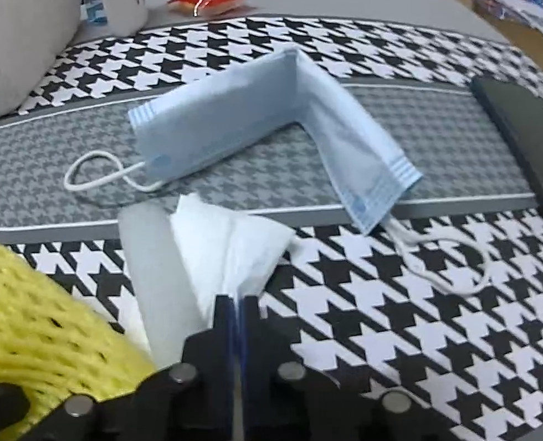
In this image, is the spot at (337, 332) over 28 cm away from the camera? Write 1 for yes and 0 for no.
0

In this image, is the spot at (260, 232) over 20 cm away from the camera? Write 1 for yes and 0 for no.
0

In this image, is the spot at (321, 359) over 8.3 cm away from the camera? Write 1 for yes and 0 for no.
1

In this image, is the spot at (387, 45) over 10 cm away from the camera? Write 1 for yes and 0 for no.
1

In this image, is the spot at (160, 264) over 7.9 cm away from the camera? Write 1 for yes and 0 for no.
1

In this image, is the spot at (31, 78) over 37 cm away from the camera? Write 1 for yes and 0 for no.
0

